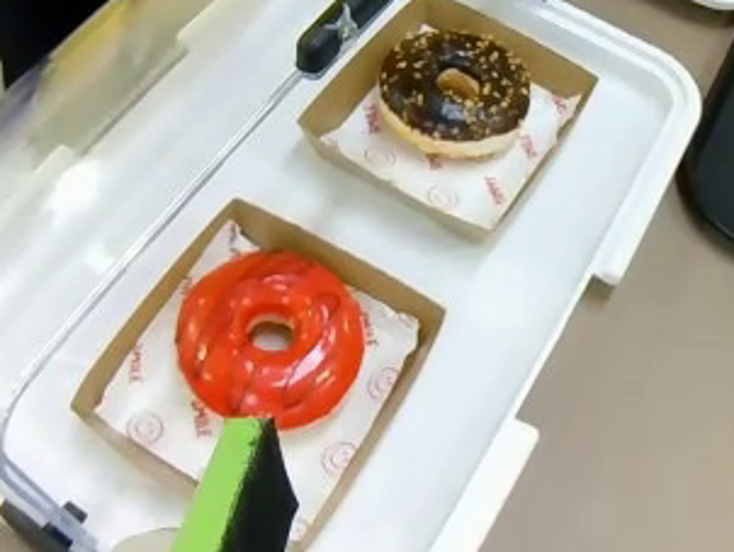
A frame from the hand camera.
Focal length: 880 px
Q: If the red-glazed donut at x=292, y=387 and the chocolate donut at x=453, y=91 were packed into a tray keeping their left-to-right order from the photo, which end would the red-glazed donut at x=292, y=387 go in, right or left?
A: left
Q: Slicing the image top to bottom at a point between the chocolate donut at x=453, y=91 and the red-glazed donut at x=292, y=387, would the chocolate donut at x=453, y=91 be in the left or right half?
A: right
